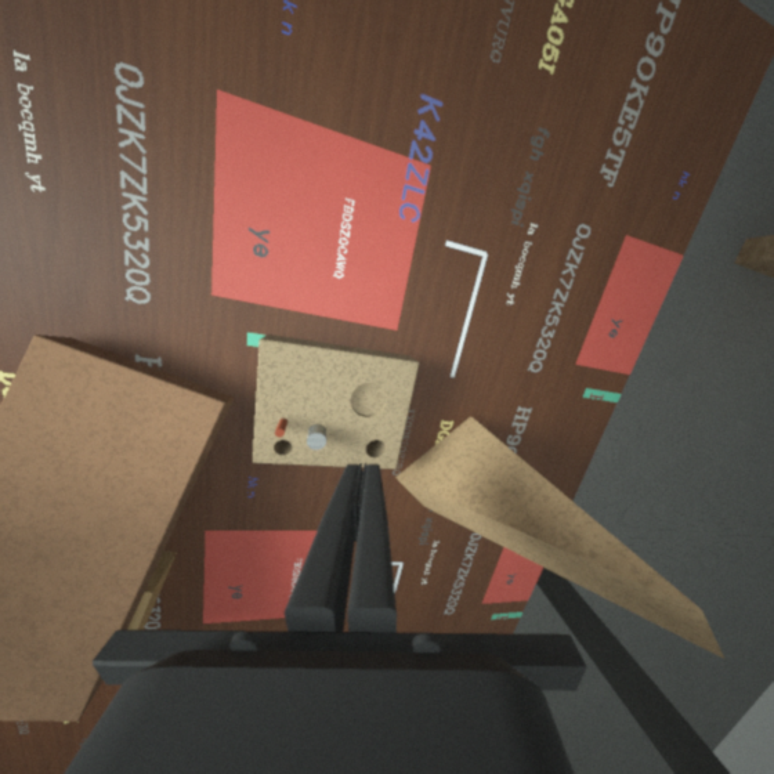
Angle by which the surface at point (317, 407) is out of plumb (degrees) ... 90
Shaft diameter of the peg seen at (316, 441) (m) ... 0.011
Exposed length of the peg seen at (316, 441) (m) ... 0.012
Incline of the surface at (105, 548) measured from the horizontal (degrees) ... 13
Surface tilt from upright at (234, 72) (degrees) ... 90
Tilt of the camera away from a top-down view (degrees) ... 21
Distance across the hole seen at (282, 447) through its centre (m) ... 0.011
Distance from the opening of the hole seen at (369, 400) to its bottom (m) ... 0.003
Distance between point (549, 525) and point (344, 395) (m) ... 0.119
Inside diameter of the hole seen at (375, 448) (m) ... 0.013
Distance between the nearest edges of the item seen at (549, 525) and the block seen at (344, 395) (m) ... 0.021
